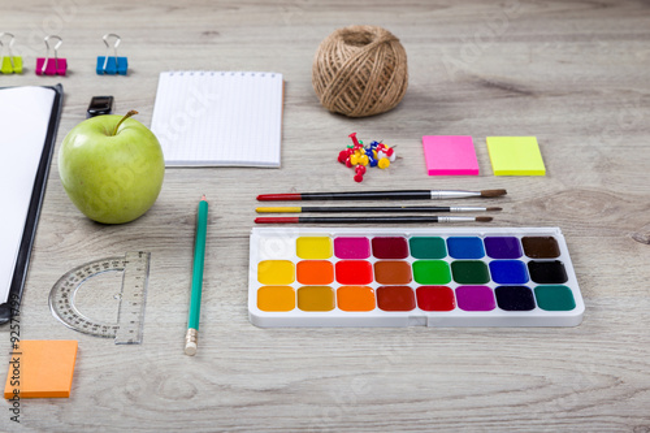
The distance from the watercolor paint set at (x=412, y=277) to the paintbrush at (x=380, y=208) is seventy-eight millimetres.
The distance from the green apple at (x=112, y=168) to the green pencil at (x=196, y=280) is ninety-eight millimetres.
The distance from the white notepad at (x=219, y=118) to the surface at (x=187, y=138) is thirty-nine millimetres.
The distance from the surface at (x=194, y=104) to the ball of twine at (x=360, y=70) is one hundred fifty-one millimetres.
